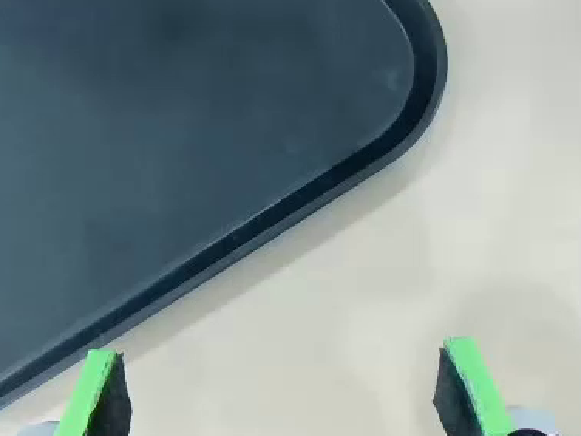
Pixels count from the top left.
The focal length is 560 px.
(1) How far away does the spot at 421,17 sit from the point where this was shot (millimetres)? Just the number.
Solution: 249
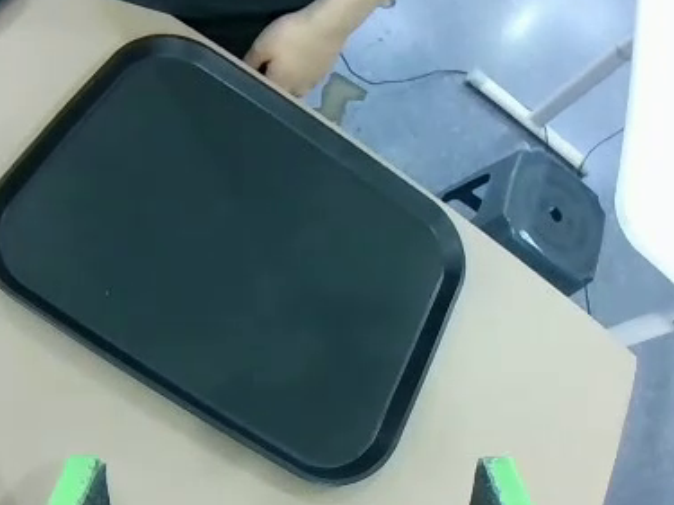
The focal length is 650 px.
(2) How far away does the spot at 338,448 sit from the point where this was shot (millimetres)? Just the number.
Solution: 465
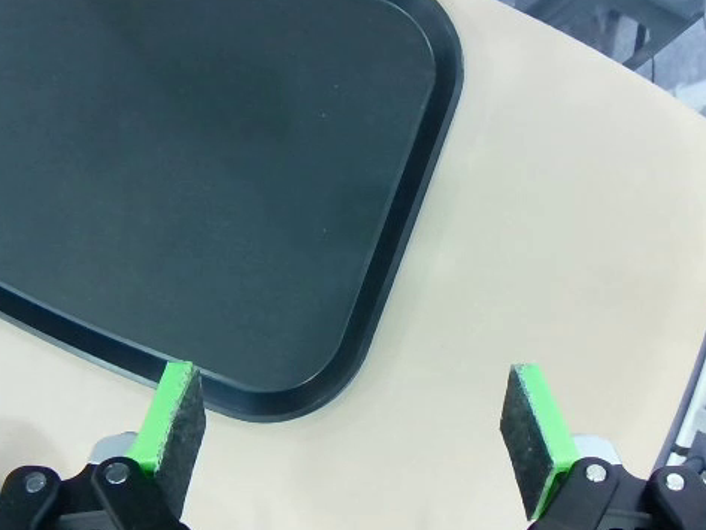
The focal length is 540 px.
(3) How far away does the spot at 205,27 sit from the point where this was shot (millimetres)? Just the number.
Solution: 289
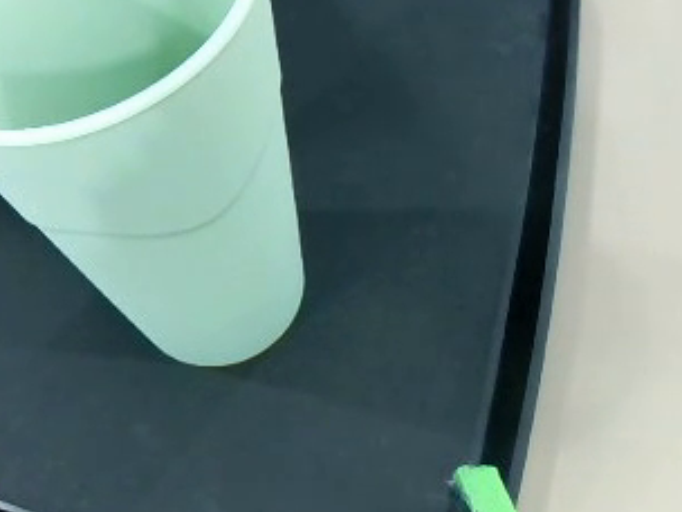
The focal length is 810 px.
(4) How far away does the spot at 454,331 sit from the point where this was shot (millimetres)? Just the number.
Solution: 290
